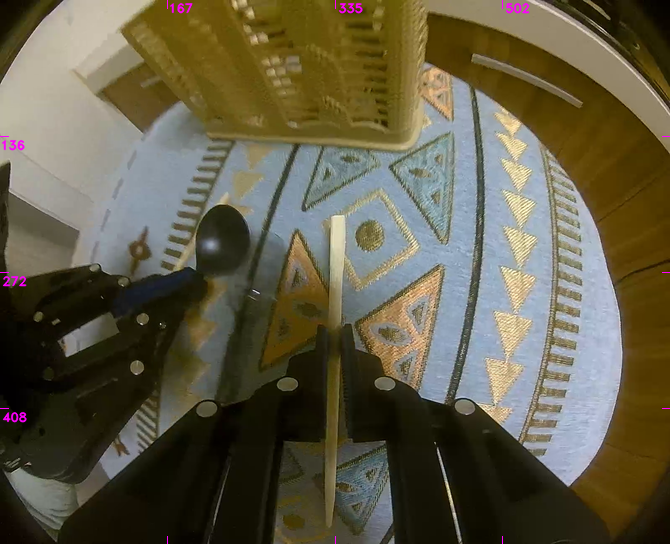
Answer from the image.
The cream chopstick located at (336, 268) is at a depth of fifteen centimetres.
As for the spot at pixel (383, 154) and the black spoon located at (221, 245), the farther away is the spot at pixel (383, 154).
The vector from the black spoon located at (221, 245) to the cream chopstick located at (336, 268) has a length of seven centimetres.
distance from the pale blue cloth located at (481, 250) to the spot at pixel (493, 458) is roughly twelve centimetres
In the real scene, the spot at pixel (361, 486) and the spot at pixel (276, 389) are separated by ten centimetres, point to point.
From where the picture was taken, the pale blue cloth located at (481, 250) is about thirteen centimetres away.
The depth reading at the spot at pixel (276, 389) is eight centimetres.
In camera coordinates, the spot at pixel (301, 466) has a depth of twelve centimetres.
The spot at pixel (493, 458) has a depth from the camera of five centimetres.
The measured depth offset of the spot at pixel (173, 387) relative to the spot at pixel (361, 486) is three centimetres.
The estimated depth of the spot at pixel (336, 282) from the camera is fourteen centimetres.
